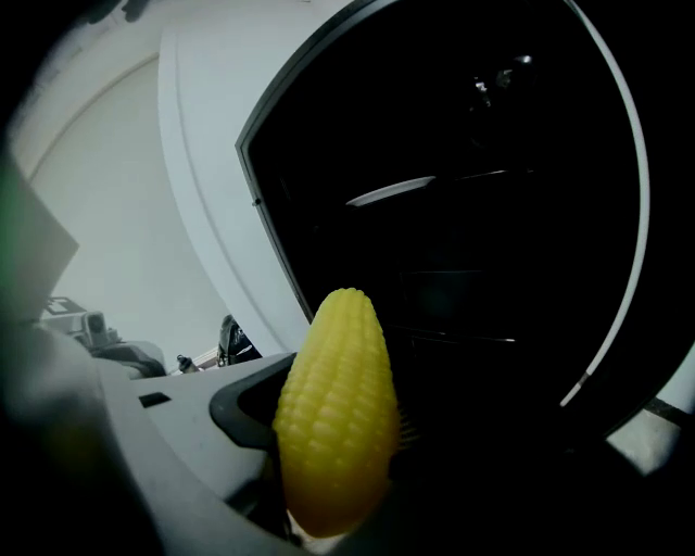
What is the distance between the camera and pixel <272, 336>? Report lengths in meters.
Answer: Roughly 0.672 m.
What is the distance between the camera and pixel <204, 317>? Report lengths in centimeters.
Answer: Maybe 74.5 cm.
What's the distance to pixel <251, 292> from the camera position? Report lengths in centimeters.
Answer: About 60.5 cm from the camera.
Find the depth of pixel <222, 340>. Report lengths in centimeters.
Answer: The depth is 64.7 cm.
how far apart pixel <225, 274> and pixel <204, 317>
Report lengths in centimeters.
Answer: Looks like 46.3 cm.
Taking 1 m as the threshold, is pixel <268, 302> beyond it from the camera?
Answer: no
